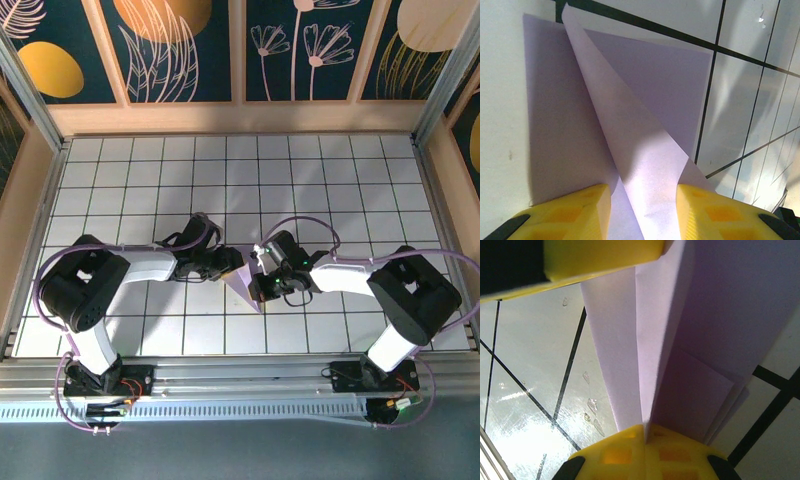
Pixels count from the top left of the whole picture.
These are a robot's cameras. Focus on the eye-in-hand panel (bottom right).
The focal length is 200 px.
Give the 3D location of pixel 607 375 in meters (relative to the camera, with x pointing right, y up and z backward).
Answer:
(-0.018, -0.007, -0.109)

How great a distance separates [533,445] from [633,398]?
119 millimetres

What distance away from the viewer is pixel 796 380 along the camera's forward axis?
0.210ft

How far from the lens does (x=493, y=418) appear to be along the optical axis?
7.95 inches

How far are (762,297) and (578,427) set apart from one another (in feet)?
0.398

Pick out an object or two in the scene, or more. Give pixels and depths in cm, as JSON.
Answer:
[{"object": "paper", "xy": [655, 340], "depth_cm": 9.2}]

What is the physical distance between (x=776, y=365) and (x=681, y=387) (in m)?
0.036

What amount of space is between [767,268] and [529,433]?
7.54 inches

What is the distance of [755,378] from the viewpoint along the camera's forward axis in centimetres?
7.0

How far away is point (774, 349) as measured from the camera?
6.6 cm

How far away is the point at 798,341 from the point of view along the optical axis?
0.062 metres

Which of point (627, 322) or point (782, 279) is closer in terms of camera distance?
point (782, 279)

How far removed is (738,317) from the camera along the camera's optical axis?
7.0cm

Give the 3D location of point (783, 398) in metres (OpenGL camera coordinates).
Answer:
(0.049, -0.012, -0.066)

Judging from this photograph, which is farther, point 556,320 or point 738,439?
point 556,320

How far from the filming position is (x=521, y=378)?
0.161 meters

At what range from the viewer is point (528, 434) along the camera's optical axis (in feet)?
0.546

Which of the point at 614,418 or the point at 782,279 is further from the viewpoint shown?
the point at 614,418
